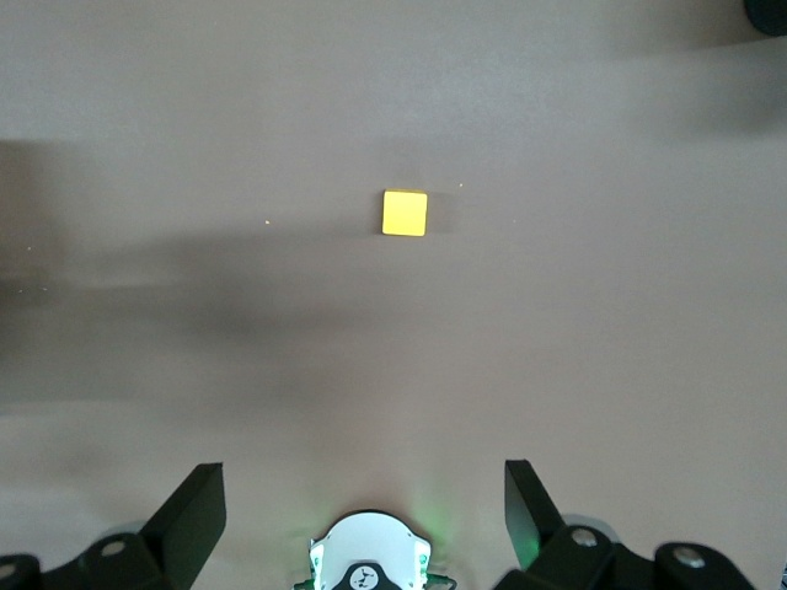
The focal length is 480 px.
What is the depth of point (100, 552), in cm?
10.1
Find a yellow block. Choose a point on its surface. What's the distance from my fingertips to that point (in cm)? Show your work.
Where the fingertips would meet: pixel (365, 470), depth ≈ 16.4 cm
Yellow block: pixel (402, 205), depth ≈ 55.9 cm
Forward = object depth - fingertip depth = 55.9 - 16.4 = 39.5 cm
Right of the fingertips ≈ 1.8 cm
Down from the fingertips ≈ -16.6 cm
Distance = √(forward² + right² + down²) = √(39.5² + 1.8² + (-16.6)²) = 42.9 cm
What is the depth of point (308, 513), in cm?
74.8
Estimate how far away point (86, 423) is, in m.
0.701
